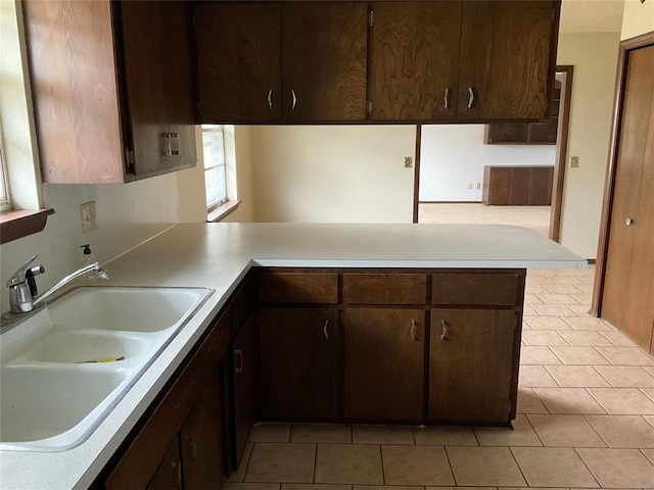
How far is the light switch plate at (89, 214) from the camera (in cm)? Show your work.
Edges: (87, 202), (90, 231)
Actual span ≈ 11.3 cm
Apparent span = sqrt((90 - 87)^2 + (231 - 202)^2) = 29 px
Focal length ≈ 560 px
Distance from the camera = focal length * actual span / apparent span = 560 * 11.3 / 29 = 218.2 cm
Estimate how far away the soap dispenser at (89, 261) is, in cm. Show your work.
Edges: (86, 243), (90, 283)
Actual span ≈ 14.6 cm
Apparent span = sqrt((90 - 86)^2 + (283 - 243)^2) = 40 px
Distance from the camera = focal length * actual span / apparent span = 560 * 14.6 / 40 = 204.4 cm
